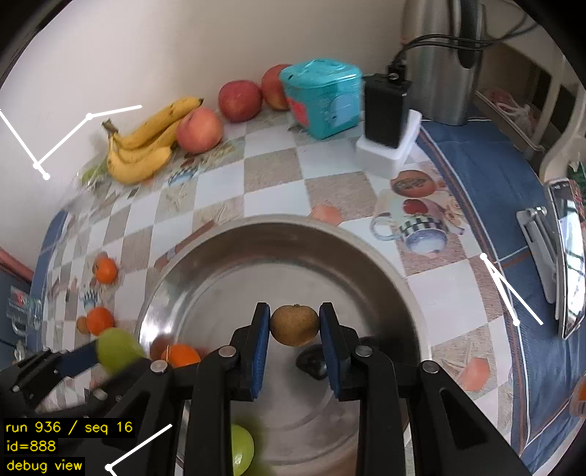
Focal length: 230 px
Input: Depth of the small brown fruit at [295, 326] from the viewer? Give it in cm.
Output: 10.8
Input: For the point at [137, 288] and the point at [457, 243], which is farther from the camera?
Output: point at [137, 288]
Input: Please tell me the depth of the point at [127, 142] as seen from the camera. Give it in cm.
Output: 29.6
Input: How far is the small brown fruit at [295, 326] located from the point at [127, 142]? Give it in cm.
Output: 43.2
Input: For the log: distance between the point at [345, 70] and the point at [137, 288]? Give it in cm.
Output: 34.4
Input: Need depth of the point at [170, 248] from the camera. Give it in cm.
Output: 23.1
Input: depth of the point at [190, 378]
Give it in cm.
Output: 6.7
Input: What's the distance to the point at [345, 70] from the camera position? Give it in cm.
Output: 18.1
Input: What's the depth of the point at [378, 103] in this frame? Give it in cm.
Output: 15.3
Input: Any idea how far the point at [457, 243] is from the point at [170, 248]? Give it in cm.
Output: 29.9
